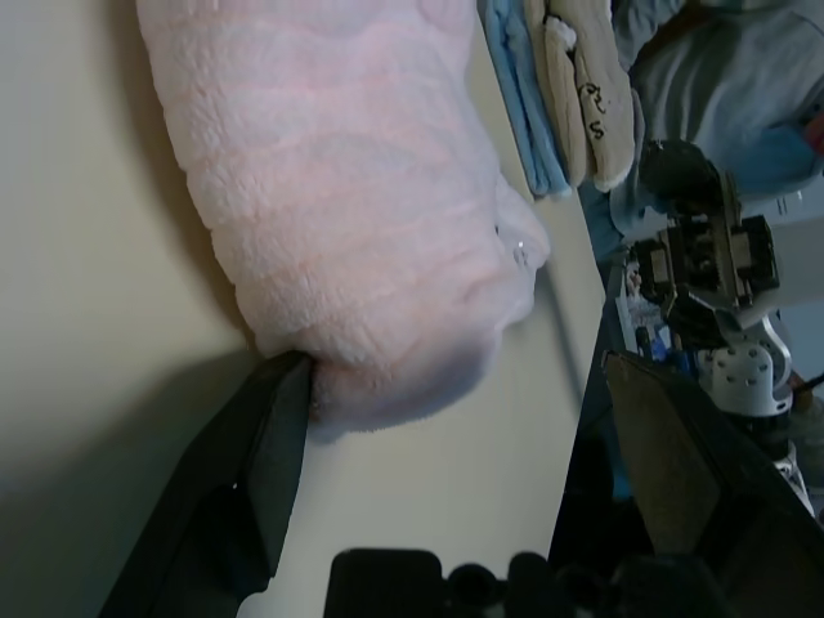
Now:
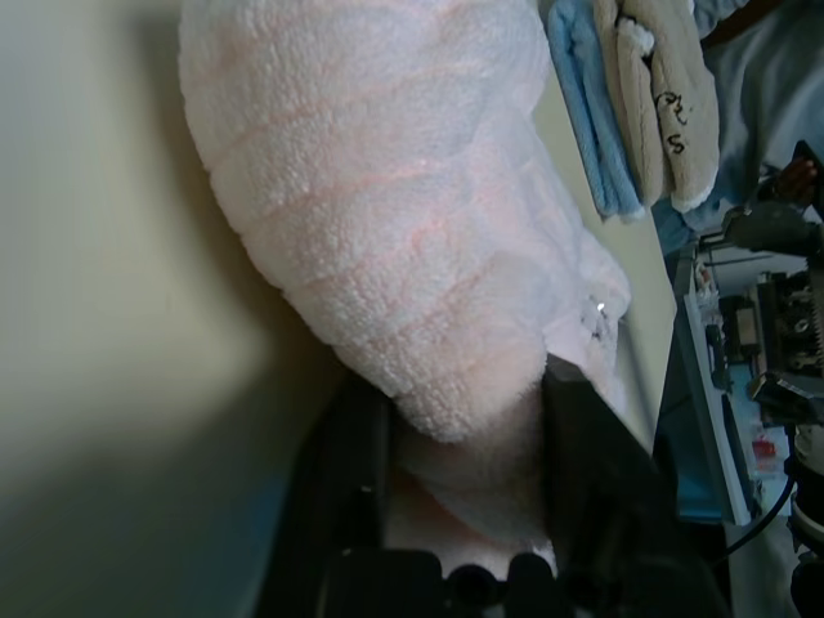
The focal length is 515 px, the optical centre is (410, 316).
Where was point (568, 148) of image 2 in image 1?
[502, 130]
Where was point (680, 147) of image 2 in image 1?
[600, 133]
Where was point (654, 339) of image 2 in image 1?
[584, 315]
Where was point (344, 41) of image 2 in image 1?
out of view
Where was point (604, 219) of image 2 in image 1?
[536, 198]
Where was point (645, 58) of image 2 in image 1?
[569, 52]
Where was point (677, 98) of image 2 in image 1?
[597, 89]
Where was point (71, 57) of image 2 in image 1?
out of view
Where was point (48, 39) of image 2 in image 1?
out of view
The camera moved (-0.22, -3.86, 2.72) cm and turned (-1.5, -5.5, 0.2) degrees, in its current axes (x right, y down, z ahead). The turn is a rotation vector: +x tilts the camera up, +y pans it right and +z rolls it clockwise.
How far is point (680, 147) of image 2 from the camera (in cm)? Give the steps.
Match in image 1: (600, 133)
Lens distortion: small
With the camera's turn undone = (600, 133) rotated by (1.5, 5.5, -0.2) degrees = (660, 109)
Parallax in y = 109 - 147 = -38 px
Pixels from centre = 109 - 316 = -207 px
Depth = (focal length * move down - pixels from centre * move ahead) / parallax = (515 * (-3.86) - (-207) * 2.72) / (-38) = (-1987.9 - (-563.04)) / (-38) = -1424.86 / (-38) = 37.5 cm
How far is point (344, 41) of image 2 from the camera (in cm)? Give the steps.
Match in image 1: out of view, so can't triangulate
Depth by eye ~ 8.0 cm
